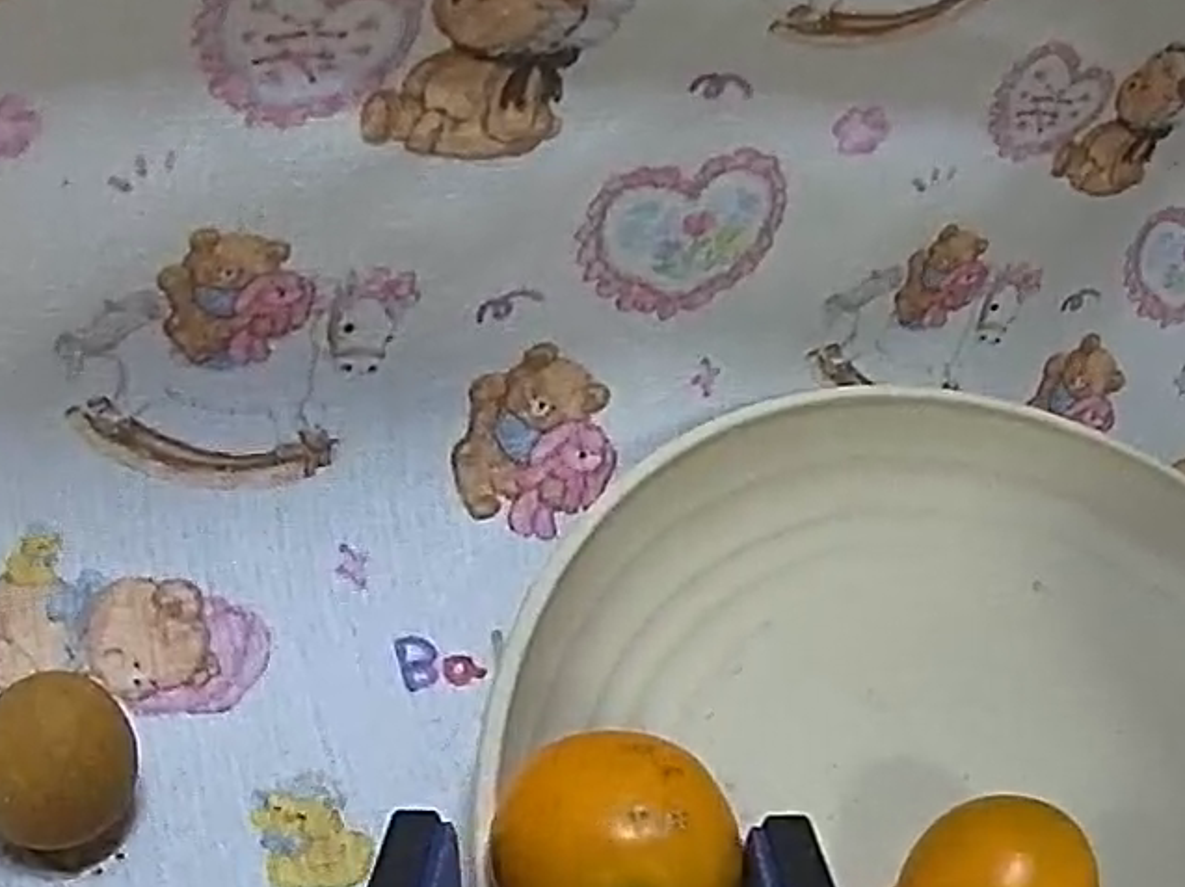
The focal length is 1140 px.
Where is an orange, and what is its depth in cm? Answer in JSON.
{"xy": [609, 834], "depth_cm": 11.6}
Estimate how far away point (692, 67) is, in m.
0.157
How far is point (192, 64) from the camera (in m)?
0.128
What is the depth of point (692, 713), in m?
0.178
